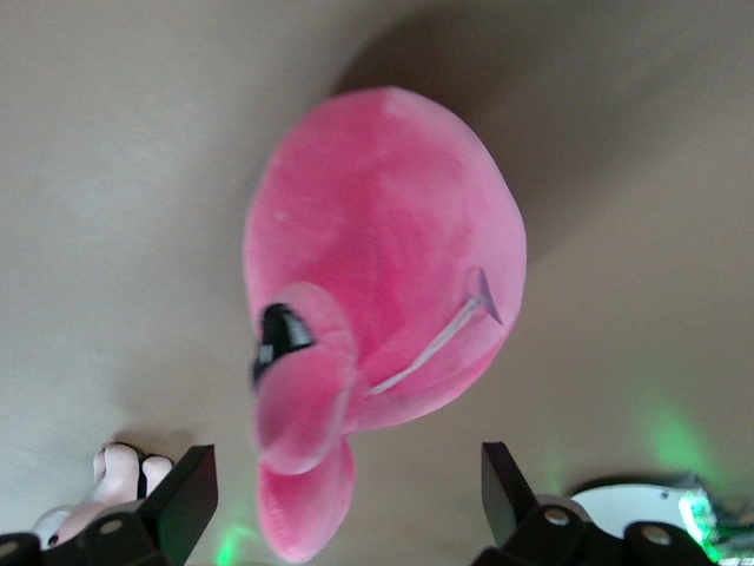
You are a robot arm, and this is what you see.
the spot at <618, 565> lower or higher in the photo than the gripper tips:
lower
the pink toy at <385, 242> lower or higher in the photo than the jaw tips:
higher
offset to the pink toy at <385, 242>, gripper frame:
14 mm to the right, 74 mm up, 35 mm forward
